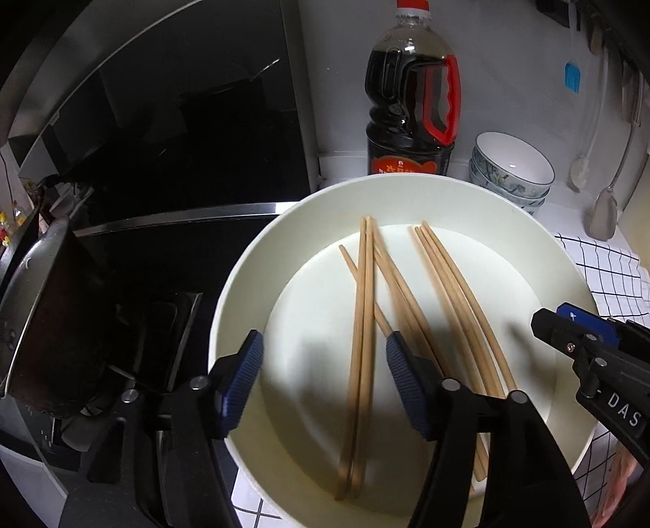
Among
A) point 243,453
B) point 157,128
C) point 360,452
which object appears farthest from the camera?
point 157,128

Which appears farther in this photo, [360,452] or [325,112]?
[325,112]

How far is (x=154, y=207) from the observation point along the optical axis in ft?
1.127

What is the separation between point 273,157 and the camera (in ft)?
0.878

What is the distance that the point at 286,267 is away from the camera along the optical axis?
21.1cm

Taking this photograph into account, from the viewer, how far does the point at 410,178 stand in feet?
0.707

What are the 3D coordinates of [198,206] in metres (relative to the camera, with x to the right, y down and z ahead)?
(-0.192, -0.099, 0.336)

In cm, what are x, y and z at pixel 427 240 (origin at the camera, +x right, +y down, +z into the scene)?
(10.1, -3.1, 23.0)

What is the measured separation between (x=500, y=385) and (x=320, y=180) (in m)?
0.337

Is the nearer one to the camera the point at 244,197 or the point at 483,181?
the point at 483,181

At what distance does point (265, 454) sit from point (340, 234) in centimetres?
19.5

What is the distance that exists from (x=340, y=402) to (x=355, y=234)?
157 mm

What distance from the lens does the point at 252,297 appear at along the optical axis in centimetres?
17.6

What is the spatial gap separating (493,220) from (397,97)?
14.9 centimetres

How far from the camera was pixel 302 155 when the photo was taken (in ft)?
0.864

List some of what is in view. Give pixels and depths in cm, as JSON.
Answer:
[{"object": "dark stove", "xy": [183, 142], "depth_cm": 25.0}, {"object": "plate", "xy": [260, 252], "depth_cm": 17.9}]

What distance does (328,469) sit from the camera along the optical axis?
12.6 cm

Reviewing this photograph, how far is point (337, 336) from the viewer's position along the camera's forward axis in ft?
0.611
